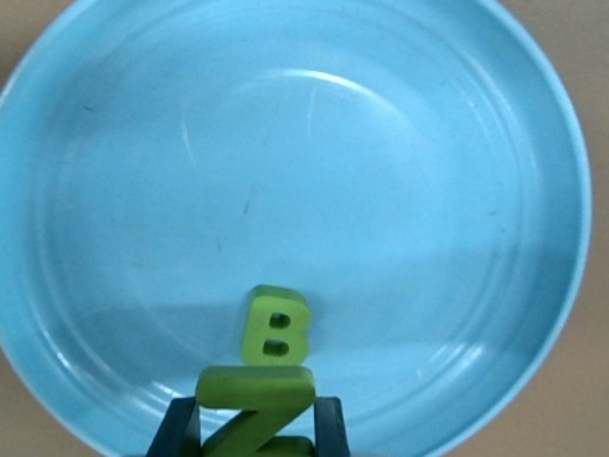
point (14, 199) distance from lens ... 17.3 cm
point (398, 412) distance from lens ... 22.4 cm
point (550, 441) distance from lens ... 25.4 cm
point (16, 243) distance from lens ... 17.9 cm
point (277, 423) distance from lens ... 14.4 cm
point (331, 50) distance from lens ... 17.9 cm
